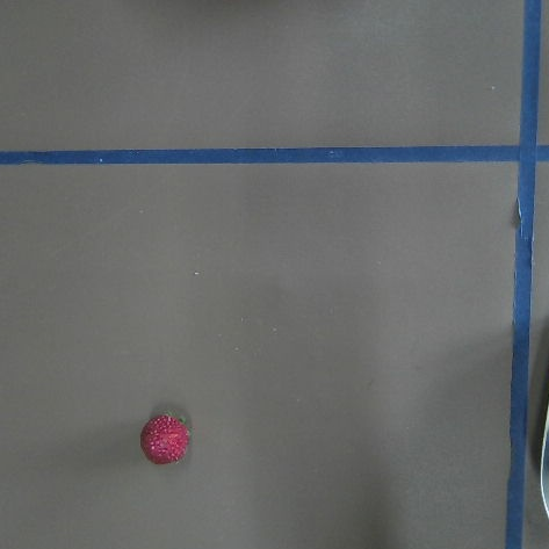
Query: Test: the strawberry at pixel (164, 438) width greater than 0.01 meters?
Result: yes
